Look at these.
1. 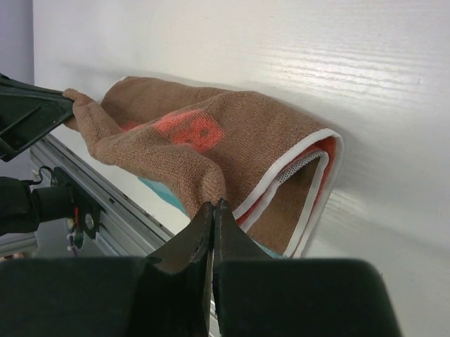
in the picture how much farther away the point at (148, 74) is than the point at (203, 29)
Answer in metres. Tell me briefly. Around 0.070 m deeper.
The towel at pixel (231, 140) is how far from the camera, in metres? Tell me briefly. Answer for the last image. 0.189 m, roughly.
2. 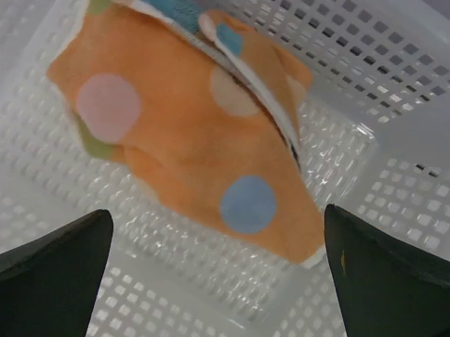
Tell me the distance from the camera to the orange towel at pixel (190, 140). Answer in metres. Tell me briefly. About 0.249 m from the camera.
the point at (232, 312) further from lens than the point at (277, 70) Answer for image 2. Yes
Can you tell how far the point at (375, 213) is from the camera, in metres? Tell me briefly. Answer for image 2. Estimated at 0.258 m.
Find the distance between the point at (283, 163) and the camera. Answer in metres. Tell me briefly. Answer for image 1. Looks like 0.163 m.
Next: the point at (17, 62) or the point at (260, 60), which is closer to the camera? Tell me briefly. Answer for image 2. The closer one is the point at (260, 60).
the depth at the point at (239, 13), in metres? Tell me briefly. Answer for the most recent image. Looks like 0.256 m.
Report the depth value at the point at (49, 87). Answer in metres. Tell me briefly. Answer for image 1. Approximately 0.586 m.
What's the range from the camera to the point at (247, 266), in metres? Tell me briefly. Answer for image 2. Somewhere near 0.290 m.
